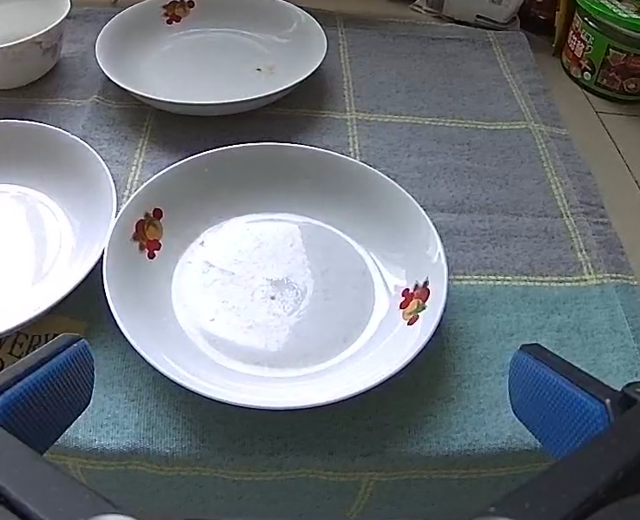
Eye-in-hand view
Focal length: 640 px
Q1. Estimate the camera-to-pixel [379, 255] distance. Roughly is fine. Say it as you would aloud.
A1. Thirty-eight centimetres.

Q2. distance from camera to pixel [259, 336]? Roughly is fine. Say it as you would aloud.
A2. Thirty-five centimetres.

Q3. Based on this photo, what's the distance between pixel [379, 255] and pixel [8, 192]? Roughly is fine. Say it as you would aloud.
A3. Twenty-four centimetres.

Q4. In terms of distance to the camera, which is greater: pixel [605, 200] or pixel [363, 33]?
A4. Pixel [363, 33].

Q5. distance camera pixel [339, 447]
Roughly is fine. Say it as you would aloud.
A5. Thirty-one centimetres.

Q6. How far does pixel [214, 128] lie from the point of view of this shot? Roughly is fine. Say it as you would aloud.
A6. Forty-seven centimetres.

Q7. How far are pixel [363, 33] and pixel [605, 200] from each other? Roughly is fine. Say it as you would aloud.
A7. Twenty-seven centimetres.

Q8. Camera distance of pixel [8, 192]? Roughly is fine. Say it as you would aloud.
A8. Thirty-nine centimetres.

